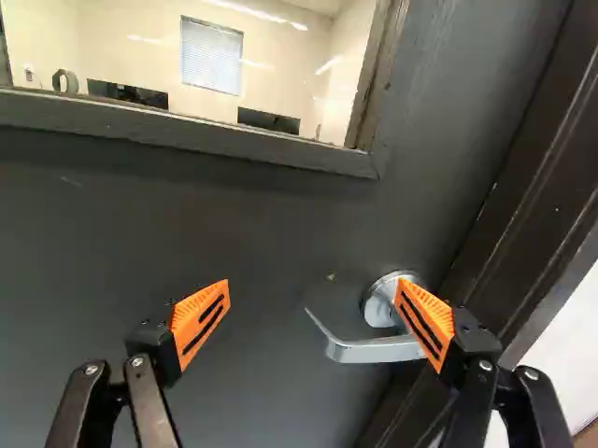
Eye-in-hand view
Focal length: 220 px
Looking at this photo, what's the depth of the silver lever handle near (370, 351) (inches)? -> 8.1
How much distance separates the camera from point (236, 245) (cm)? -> 21.0
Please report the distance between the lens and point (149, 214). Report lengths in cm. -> 18.2
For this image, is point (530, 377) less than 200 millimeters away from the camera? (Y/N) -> Y
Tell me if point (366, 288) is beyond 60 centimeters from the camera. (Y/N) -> N
